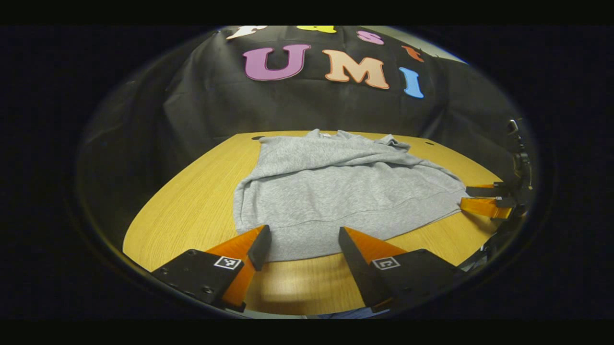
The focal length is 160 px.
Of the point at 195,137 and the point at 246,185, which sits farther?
the point at 195,137

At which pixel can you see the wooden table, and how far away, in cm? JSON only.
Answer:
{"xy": [192, 201], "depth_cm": 19.4}

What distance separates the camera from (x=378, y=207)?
0.598 feet

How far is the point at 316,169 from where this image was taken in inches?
10.94

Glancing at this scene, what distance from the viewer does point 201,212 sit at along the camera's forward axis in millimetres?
173

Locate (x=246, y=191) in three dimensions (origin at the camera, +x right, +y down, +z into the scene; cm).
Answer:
(-8.7, 2.7, 20.9)

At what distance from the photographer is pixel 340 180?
0.798ft

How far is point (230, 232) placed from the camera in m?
0.149

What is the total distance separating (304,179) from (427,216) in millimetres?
200

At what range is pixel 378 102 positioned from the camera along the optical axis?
63.3cm

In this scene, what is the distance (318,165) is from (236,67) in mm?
610

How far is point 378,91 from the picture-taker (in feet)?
1.953

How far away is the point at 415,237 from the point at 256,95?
715mm

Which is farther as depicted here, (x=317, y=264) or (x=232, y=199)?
(x=232, y=199)

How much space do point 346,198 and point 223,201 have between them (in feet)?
0.583

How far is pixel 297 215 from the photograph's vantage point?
17.3 centimetres

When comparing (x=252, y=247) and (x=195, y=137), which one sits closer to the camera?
(x=252, y=247)

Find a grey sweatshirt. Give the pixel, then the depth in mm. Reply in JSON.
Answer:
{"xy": [345, 191], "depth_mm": 216}

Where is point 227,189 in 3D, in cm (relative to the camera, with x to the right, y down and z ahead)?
(-13.2, 2.7, 23.0)
